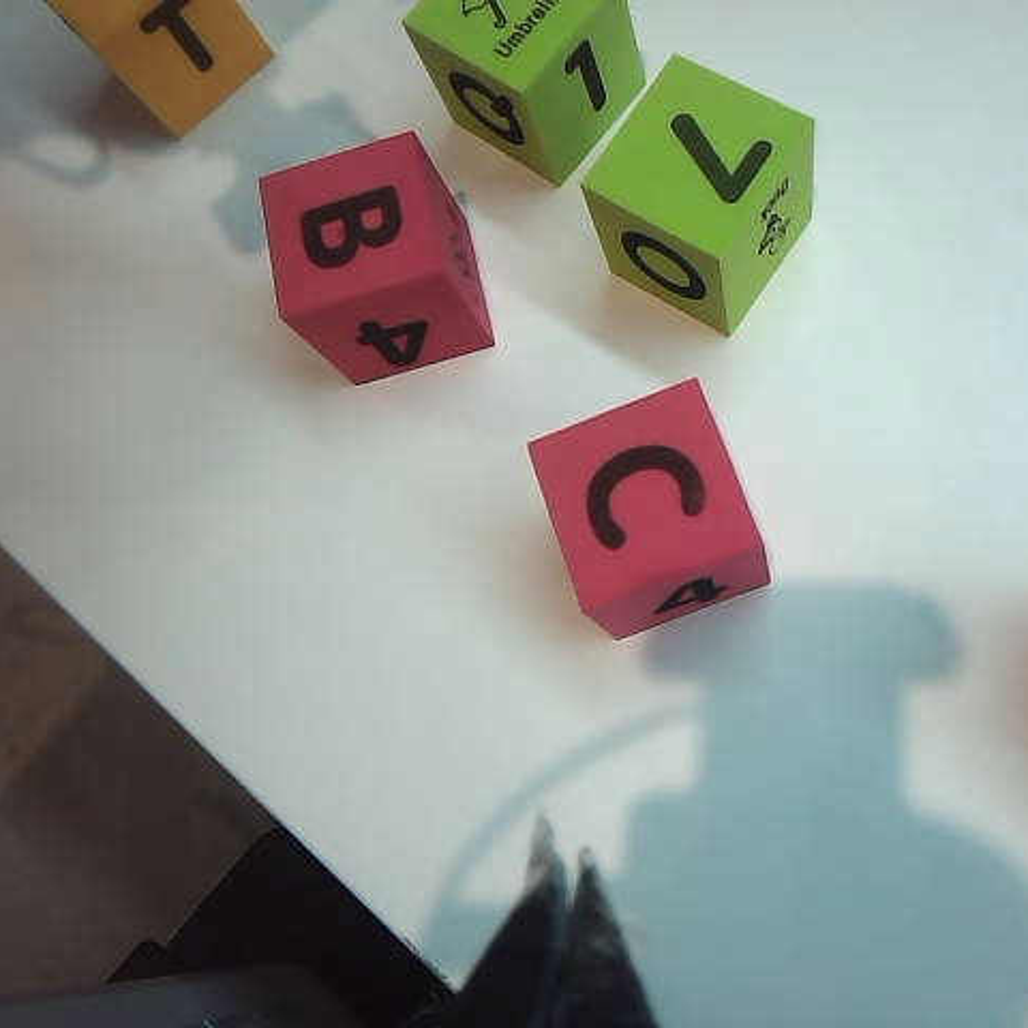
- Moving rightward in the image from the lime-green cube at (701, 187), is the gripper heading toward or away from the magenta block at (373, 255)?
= away from
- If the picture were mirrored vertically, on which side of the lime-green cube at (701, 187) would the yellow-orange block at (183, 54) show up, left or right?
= left
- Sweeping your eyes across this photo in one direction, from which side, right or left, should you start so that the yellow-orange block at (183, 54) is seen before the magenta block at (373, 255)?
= left
